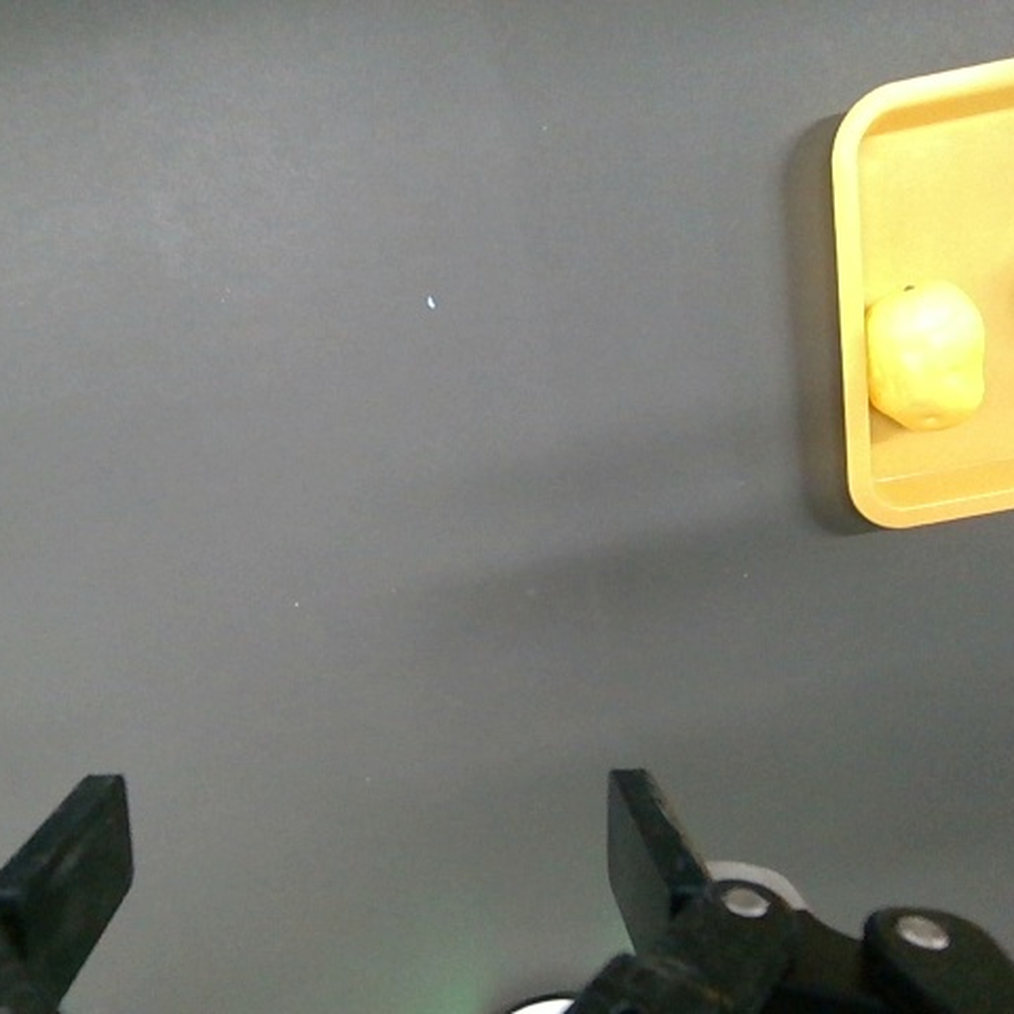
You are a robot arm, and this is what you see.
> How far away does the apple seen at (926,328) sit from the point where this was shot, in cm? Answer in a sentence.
The distance from the camera to the apple seen at (926,328) is 47 cm.
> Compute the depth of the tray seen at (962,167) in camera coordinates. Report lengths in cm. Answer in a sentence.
The range from the camera to the tray seen at (962,167) is 49 cm.
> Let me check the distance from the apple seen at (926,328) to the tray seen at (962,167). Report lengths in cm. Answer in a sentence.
The Euclidean distance from the apple seen at (926,328) to the tray seen at (962,167) measures 11 cm.
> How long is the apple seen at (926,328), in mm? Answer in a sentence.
In the real world, the longest dimension of the apple seen at (926,328) is about 86 mm.
